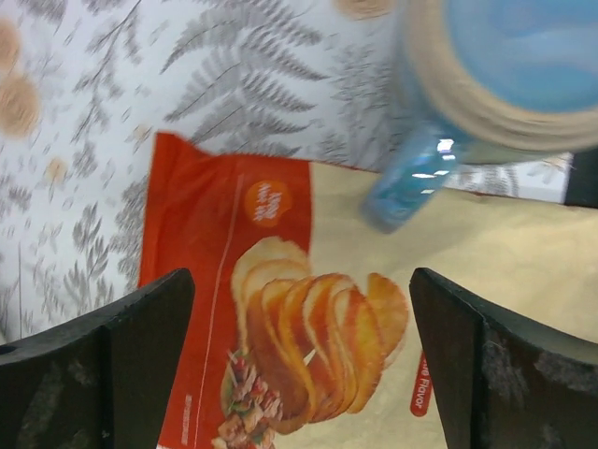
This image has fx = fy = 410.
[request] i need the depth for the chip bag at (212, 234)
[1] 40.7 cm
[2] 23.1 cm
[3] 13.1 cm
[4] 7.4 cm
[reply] [2]
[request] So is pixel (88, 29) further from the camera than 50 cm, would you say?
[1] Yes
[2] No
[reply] [2]
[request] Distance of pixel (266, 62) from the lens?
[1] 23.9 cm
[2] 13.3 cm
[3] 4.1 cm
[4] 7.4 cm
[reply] [1]
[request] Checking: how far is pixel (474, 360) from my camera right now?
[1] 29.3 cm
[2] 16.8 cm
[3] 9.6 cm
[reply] [3]
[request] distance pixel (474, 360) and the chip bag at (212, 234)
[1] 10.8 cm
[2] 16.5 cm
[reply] [2]
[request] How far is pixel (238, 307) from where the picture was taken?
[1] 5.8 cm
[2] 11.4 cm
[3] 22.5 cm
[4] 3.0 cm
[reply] [3]
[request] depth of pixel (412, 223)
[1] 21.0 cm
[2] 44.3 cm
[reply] [1]
